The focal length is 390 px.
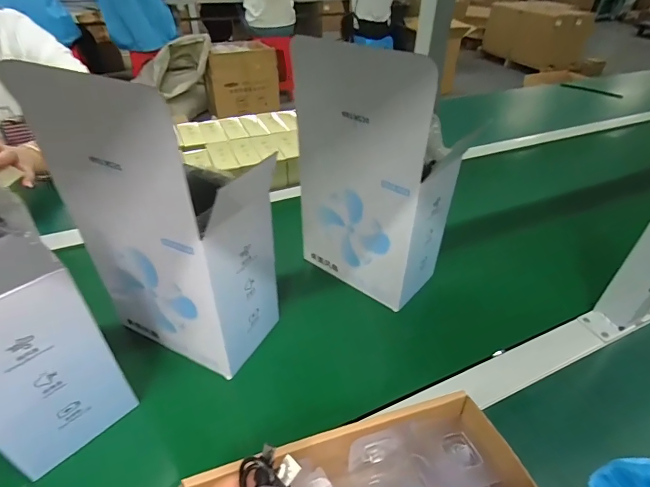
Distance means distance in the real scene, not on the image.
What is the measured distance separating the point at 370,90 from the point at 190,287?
240 mm

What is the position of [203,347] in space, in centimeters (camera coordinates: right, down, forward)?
(-12.3, 10.5, 39.4)

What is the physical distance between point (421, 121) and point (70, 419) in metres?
0.394

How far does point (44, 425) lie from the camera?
31.5cm

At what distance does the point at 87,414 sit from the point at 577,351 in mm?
536

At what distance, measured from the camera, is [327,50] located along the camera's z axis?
1.167 feet

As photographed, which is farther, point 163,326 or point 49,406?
point 163,326

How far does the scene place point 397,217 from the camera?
1.345 feet

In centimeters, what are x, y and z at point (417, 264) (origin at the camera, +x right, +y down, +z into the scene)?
(11.2, 2.5, 46.7)

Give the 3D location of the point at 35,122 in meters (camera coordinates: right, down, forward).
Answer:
(-0.224, -0.094, 0.303)

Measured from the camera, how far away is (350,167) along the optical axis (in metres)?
0.417

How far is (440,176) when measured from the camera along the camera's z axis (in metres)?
0.402

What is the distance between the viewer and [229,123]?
79.6 cm

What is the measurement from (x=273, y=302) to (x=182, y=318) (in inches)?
4.02

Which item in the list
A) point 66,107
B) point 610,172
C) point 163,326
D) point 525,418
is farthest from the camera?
point 610,172

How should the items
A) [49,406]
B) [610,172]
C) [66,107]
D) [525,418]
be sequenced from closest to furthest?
[66,107] → [49,406] → [525,418] → [610,172]

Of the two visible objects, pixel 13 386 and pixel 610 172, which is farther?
pixel 610 172

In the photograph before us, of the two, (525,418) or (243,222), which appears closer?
(243,222)

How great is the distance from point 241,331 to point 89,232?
0.174 m

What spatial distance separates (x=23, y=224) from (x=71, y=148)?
0.232 ft

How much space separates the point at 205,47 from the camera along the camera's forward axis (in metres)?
2.537

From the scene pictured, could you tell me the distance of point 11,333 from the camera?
26.6 cm

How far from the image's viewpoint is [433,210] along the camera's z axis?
0.424 meters
